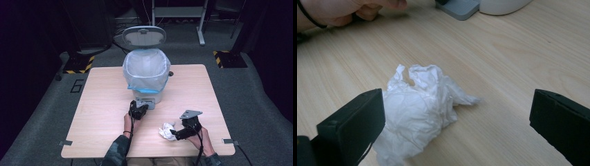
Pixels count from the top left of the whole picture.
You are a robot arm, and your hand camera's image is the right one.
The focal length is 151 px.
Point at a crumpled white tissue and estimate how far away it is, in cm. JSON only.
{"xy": [418, 110], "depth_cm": 13.2}
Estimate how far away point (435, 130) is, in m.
0.138
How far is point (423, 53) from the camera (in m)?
0.202
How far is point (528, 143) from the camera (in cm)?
14.4
